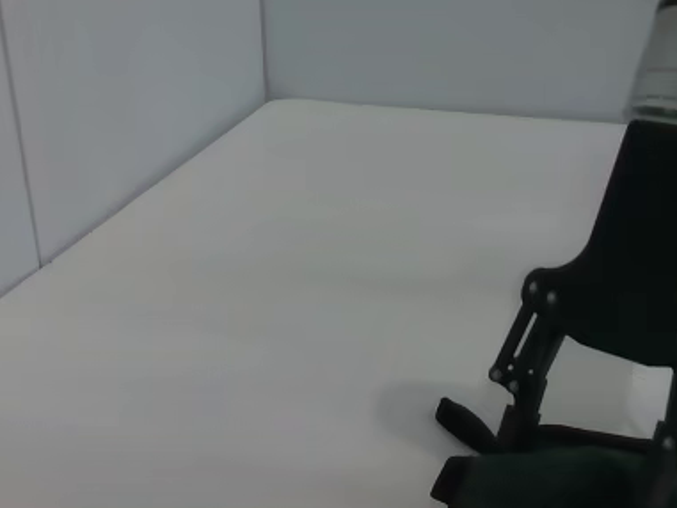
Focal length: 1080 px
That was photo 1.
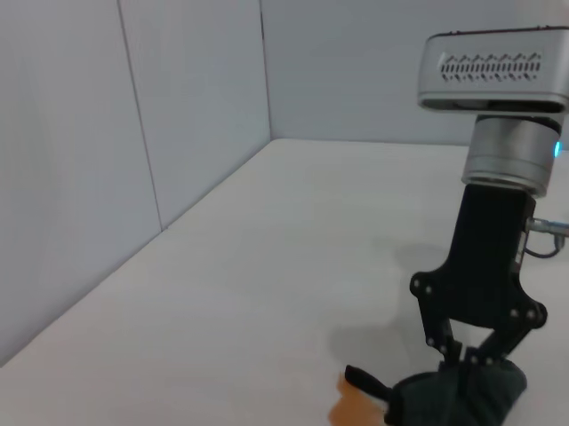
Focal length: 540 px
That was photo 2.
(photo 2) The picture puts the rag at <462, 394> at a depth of 14.1 inches.
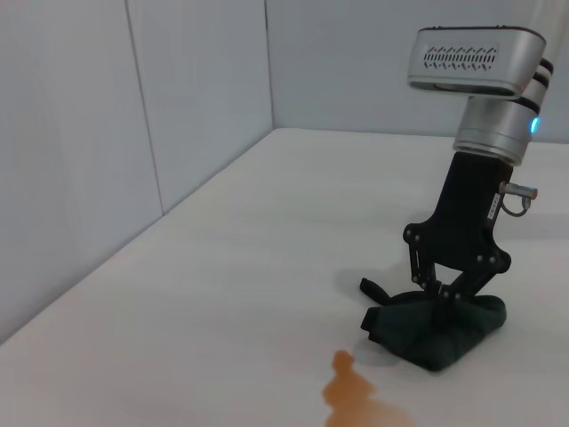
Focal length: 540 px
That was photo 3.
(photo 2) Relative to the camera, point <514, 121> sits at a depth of 14.5 inches.
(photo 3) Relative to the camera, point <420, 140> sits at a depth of 36.7 inches.
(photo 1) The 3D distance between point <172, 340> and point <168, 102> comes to 11.2 inches.
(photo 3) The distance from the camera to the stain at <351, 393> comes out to 16.7 inches.
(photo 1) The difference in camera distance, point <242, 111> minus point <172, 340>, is 14.4 inches.
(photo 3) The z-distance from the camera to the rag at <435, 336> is 17.6 inches.
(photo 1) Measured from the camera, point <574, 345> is 24.2 inches away.
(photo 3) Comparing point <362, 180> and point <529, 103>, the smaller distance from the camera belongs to point <529, 103>.
